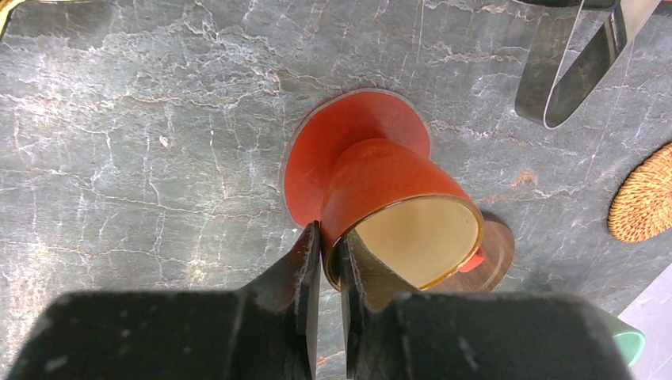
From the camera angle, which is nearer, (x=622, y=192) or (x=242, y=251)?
(x=242, y=251)

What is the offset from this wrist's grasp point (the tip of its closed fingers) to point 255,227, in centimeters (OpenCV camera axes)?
(-4.0, 0.3, 3.3)

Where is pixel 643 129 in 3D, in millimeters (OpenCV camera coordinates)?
(210, -42, 230)

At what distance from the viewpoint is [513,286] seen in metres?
0.280

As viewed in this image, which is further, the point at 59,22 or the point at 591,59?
the point at 591,59

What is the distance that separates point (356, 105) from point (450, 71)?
51mm

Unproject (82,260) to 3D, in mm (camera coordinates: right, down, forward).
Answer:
(-122, 34, 165)

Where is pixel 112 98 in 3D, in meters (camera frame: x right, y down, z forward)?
(-0.087, -0.037, 0.134)

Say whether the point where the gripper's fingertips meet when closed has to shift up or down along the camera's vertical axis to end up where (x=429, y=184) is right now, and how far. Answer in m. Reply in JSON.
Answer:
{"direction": "up", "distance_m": 0.019}

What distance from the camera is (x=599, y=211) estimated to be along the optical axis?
26.3cm

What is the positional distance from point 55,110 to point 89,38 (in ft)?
0.105

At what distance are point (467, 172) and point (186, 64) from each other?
16.0 cm

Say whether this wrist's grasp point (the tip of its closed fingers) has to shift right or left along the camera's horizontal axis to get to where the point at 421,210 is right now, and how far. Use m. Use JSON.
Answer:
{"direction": "right", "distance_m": 0.040}

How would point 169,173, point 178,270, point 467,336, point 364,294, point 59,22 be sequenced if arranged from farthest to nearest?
point 178,270
point 169,173
point 59,22
point 364,294
point 467,336

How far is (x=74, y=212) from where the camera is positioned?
152mm

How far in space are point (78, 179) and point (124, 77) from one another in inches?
1.98

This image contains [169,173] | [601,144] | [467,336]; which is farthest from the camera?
[601,144]

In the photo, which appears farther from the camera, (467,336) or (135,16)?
(135,16)

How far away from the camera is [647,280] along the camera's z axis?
1.130 feet

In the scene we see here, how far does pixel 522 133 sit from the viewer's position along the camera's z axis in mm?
202

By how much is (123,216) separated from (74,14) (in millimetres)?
85

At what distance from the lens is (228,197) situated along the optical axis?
0.170m

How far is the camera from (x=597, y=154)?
0.754 ft

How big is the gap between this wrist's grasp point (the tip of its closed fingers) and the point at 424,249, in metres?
0.046

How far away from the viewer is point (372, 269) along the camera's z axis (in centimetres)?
9.3

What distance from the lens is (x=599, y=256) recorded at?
296 mm

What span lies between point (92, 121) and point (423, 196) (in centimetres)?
13.3
